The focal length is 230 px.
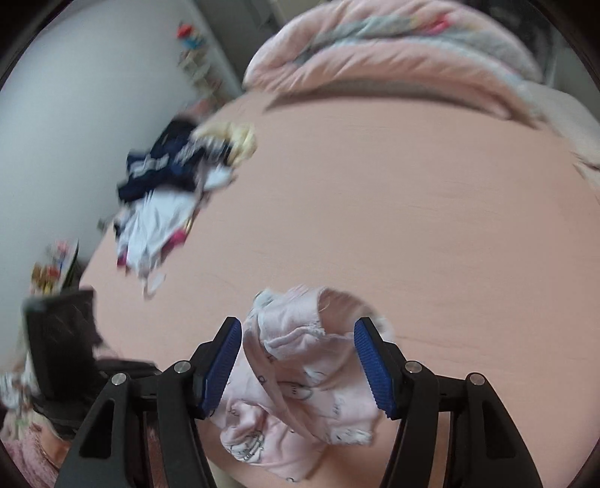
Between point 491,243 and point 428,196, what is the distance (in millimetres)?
106

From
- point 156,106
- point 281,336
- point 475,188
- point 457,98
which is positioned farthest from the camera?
point 156,106

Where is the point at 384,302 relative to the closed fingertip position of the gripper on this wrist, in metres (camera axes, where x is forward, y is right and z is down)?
(0.090, 0.087, 0.005)

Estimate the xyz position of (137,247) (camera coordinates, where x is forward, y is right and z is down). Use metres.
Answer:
(0.409, -0.342, -0.030)

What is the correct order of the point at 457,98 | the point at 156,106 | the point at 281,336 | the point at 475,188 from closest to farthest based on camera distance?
1. the point at 281,336
2. the point at 475,188
3. the point at 457,98
4. the point at 156,106

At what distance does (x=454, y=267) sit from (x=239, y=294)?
257mm

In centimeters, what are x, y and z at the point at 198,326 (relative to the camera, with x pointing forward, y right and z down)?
(28.4, -13.4, 8.8)

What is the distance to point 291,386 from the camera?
0.556 feet

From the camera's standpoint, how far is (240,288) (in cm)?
29.2

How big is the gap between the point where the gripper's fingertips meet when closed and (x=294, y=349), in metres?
0.03

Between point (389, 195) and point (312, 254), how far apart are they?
5.24 inches

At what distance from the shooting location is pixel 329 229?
29.4cm

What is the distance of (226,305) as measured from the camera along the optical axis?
0.937ft

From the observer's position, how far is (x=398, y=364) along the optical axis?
8.3cm

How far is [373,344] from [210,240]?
1.108 feet

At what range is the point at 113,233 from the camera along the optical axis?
61.3 cm

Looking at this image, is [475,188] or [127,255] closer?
[475,188]

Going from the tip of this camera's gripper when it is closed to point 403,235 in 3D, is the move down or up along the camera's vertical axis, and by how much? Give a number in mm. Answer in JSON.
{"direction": "up", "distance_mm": 67}

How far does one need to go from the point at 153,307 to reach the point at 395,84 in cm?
83.4

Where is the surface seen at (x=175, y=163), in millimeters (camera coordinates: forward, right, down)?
(415, -264, -212)

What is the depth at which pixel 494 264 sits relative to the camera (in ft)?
0.61

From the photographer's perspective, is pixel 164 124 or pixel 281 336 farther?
pixel 164 124

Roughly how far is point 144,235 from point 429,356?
0.53 metres

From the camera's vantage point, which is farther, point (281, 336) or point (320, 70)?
point (320, 70)

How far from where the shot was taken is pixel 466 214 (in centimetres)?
22.7

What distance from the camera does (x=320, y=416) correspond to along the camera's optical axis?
162 mm

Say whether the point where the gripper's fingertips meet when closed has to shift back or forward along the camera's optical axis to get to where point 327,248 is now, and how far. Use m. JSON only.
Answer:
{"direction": "forward", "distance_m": 0.150}
